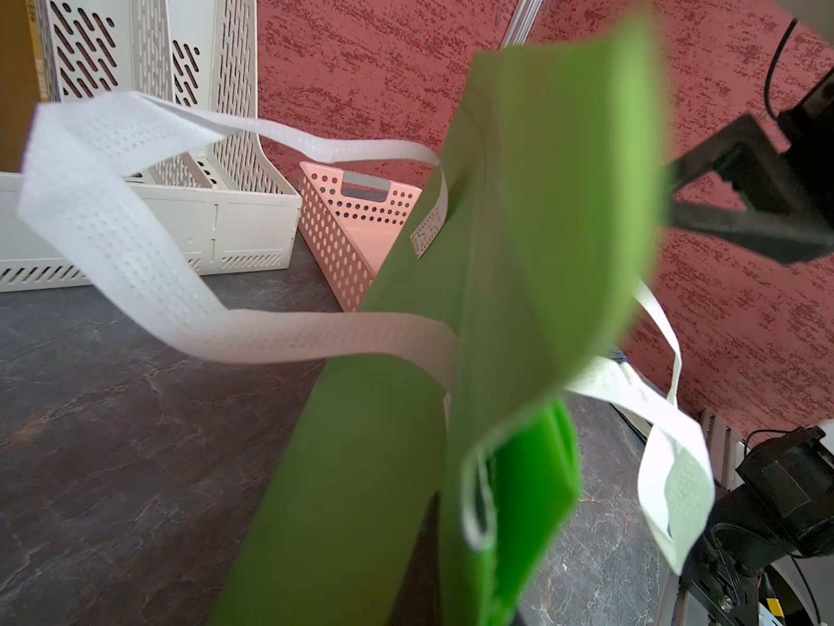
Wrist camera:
If the gripper were to line up with the white strap at (101, 137), would it shift left or right?
Options: right | left
Answer: left
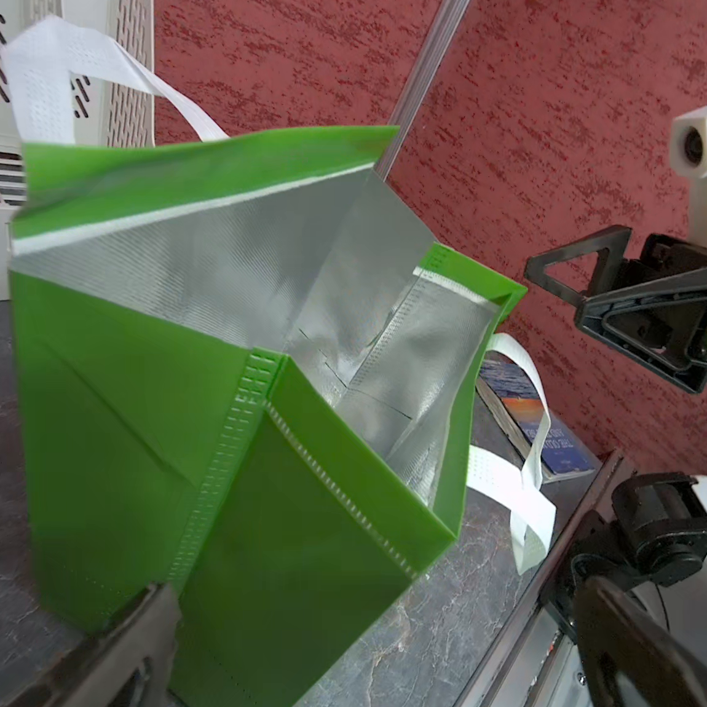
If the gripper were to line up with the green bag at (206, 480), would it shift left or right?
Options: left | right
Answer: left
